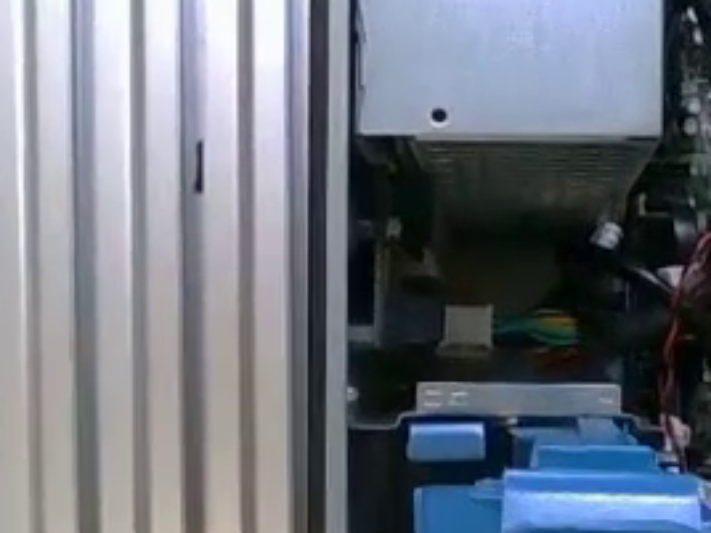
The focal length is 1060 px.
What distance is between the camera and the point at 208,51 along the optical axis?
404 mm

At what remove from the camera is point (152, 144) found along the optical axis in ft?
1.32

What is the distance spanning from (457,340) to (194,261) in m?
0.15

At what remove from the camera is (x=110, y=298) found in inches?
15.64

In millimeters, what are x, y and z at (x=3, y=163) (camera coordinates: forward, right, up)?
(406, -125, 36)

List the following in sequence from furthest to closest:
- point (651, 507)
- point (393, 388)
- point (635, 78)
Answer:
point (393, 388) > point (635, 78) > point (651, 507)

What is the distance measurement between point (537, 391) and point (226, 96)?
0.22 metres

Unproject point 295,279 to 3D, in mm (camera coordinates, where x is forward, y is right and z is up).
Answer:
(391, -21, -5)

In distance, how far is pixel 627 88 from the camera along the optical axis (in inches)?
8.46

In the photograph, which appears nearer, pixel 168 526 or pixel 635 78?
pixel 635 78

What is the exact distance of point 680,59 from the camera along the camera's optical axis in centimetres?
34.0

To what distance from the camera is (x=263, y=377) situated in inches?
15.27

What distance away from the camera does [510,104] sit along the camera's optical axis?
0.22 m

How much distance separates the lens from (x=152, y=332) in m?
0.39

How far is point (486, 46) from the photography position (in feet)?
0.72

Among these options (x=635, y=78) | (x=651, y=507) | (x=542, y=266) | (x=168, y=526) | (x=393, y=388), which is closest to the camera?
(x=651, y=507)

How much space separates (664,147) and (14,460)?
0.840 ft

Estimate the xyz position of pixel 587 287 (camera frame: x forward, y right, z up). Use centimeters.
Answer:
(31.6, 7.0, -0.6)

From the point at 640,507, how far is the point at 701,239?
0.677 ft

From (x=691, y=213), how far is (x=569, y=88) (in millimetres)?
139

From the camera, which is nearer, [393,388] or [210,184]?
[393,388]

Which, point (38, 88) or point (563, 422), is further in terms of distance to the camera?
point (38, 88)

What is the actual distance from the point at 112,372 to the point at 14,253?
0.183 feet
